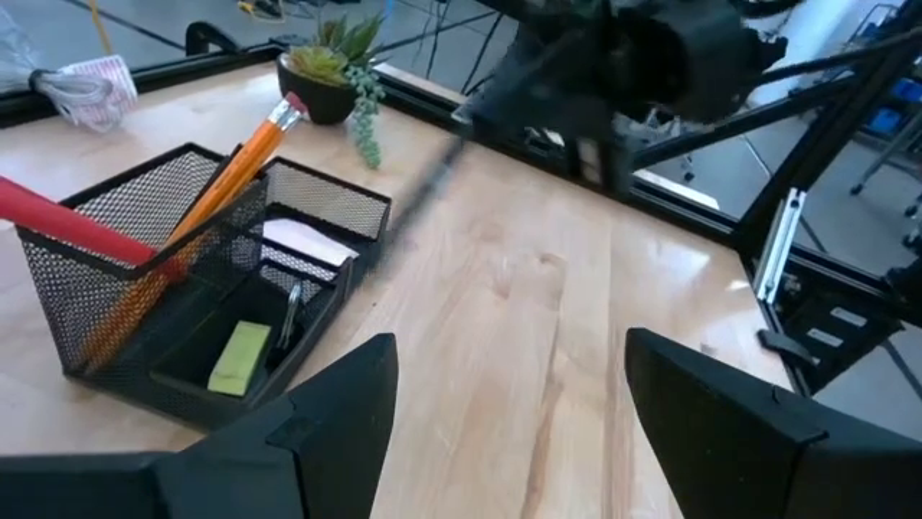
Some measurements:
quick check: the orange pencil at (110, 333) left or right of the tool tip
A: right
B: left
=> B: left
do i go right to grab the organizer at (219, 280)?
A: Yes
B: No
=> B: No
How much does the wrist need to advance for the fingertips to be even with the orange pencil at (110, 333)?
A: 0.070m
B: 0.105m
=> B: 0.105m
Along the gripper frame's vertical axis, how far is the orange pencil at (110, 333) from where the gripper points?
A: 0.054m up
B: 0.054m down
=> B: 0.054m down
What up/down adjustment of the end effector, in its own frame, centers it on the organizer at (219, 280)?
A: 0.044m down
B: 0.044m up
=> A: 0.044m down
